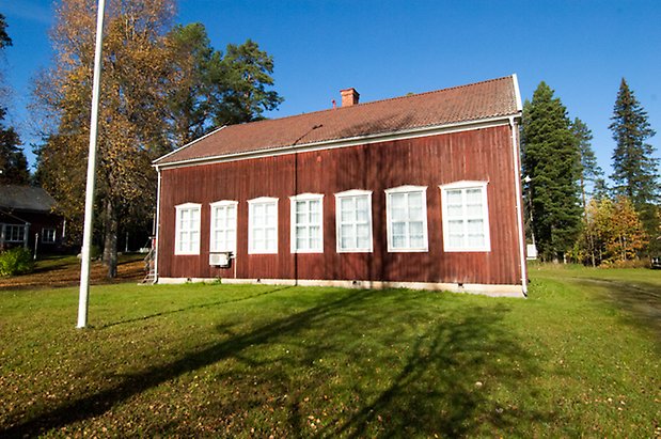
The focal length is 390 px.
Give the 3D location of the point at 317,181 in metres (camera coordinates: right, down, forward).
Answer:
(-0.52, -1.55, 15.89)

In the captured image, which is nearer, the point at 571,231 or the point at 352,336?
the point at 352,336

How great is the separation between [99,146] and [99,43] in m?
14.7

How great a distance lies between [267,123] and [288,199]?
7.28m

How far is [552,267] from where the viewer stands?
3397 centimetres

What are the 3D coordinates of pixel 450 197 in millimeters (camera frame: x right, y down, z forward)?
(4105, -770, 13547)

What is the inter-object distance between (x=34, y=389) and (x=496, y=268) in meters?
11.8

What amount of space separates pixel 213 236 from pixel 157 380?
12.6 meters

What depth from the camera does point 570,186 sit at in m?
40.8

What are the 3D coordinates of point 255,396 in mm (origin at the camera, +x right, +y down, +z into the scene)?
(-976, 2314, 5152)

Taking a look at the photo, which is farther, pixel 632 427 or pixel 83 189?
pixel 83 189

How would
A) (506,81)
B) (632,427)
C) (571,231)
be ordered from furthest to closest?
(571,231), (506,81), (632,427)

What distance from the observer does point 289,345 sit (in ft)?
23.7

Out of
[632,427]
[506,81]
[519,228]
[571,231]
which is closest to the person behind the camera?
[632,427]

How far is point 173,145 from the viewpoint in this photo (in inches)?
1006

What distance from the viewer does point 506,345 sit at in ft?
23.5

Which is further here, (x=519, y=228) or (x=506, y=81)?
(x=506, y=81)

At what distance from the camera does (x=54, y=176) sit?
23828mm

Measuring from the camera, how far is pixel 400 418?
4586 millimetres

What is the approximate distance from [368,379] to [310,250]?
10.2m

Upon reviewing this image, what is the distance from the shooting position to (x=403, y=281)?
45.9ft

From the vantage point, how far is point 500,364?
6.19 m

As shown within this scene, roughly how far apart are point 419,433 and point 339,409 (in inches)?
39.8
